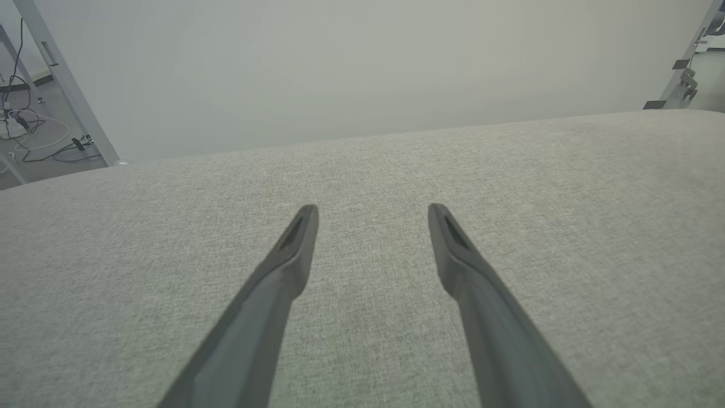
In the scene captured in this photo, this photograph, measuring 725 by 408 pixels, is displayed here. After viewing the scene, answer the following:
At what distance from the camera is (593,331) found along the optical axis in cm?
12.4

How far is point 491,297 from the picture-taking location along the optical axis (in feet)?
0.22

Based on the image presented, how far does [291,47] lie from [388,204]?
1.225 feet

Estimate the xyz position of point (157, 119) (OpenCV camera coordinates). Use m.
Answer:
(-0.370, -0.132, 0.488)

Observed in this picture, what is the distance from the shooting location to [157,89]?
0.46 meters

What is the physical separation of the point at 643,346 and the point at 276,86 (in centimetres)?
52.5

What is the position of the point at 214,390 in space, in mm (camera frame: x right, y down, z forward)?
(-28, 37, 50)

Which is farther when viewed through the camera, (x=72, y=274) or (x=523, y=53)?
(x=523, y=53)

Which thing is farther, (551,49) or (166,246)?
(551,49)

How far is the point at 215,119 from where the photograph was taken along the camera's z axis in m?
0.50

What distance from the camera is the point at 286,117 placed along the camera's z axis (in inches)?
20.32

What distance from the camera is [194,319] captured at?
133 mm

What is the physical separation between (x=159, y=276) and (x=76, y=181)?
0.20m

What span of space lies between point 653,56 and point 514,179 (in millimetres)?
652

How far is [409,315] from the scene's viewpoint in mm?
132

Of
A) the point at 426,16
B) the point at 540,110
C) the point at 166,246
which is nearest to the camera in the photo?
the point at 166,246

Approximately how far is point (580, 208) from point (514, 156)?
8.2 cm

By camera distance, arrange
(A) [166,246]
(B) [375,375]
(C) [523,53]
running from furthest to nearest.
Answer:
(C) [523,53], (A) [166,246], (B) [375,375]

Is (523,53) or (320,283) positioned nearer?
(320,283)

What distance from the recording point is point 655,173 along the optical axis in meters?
0.23

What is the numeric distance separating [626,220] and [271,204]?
247 millimetres

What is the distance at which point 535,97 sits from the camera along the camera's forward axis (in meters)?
0.56

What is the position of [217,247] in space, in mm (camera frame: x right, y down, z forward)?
(-90, 34, 171)
